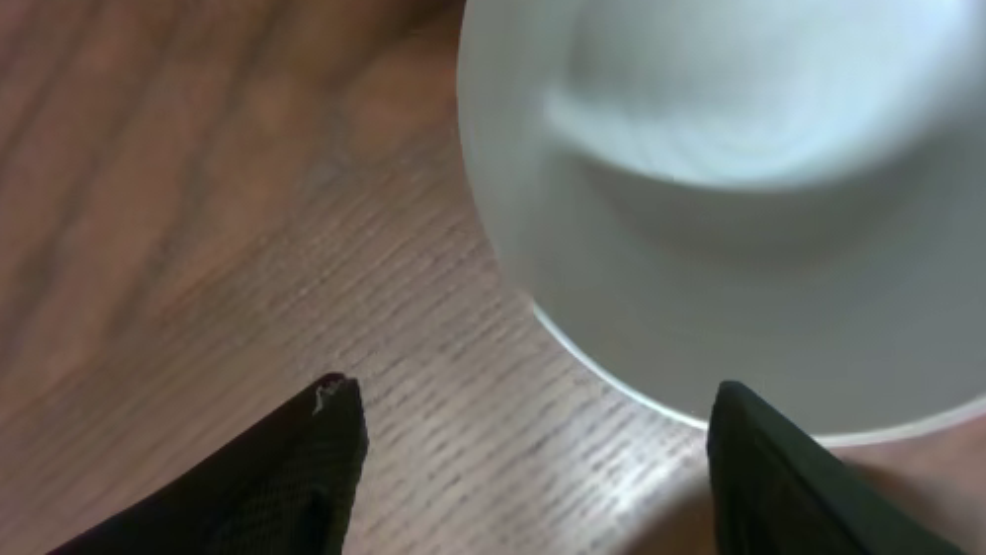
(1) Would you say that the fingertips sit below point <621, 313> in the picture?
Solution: Yes.
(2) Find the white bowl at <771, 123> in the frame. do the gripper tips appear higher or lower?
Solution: The gripper tips are lower in the frame.
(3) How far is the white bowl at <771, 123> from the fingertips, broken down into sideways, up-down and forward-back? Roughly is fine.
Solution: Right: 2 inches / up: 1 inch / forward: 3 inches.
